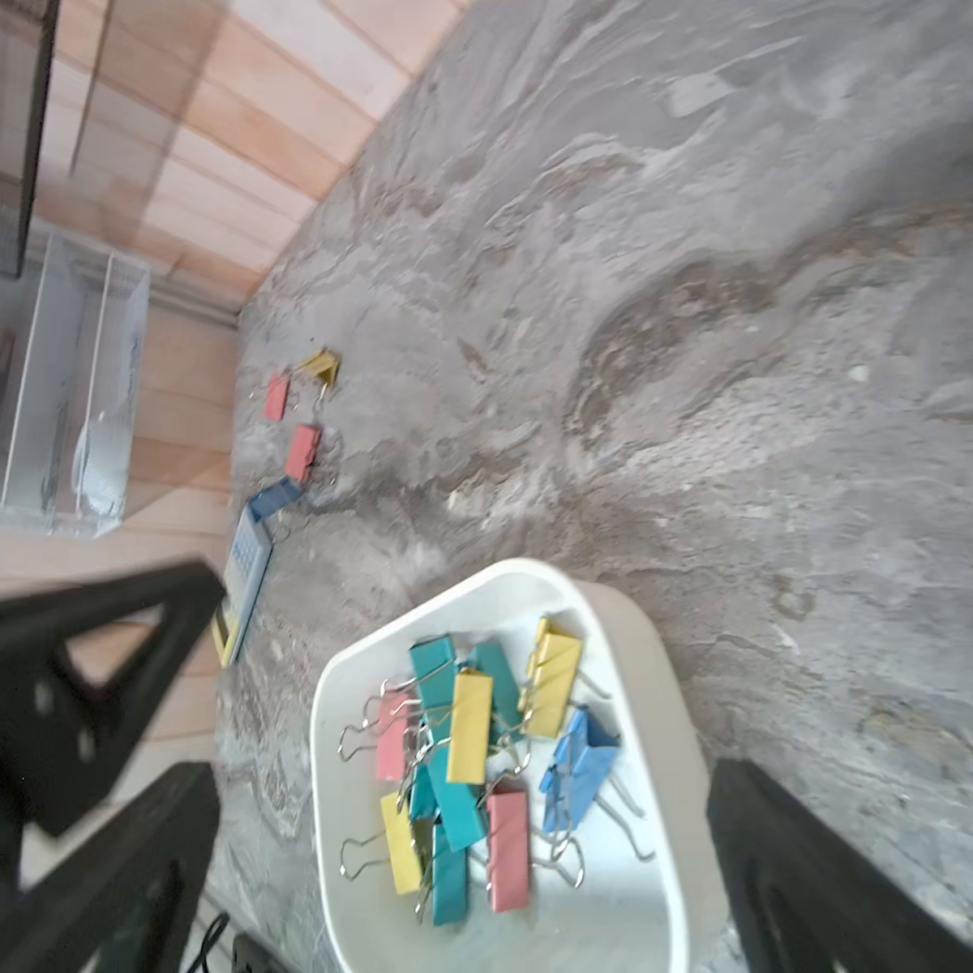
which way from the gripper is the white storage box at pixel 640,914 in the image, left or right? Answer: right
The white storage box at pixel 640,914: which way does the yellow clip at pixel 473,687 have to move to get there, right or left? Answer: right
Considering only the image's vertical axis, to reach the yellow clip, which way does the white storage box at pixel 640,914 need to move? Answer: up
